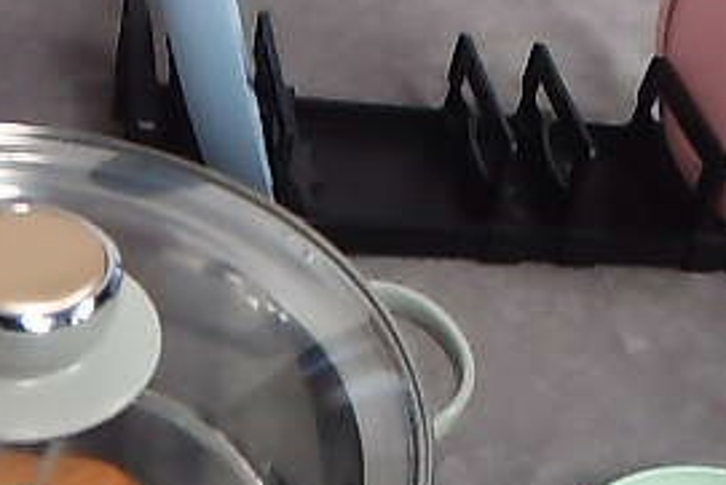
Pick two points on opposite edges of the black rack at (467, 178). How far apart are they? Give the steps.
Real span ≈ 11.0 cm
Edge pixels: (541, 258), (561, 77)
Apparent span = sqrt((561 - 541)^2 + (258 - 77)^2) = 182 px
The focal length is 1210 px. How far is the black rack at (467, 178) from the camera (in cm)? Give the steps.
Distance from the camera = focal length * real span / apparent span = 1210 * 11.0 / 182 = 73.1 cm
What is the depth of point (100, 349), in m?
0.315
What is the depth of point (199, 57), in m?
0.511
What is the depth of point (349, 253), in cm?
63.9
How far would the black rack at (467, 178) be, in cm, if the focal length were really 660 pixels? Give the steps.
Distance from the camera = focal length * real span / apparent span = 660 * 11.0 / 182 = 39.9 cm
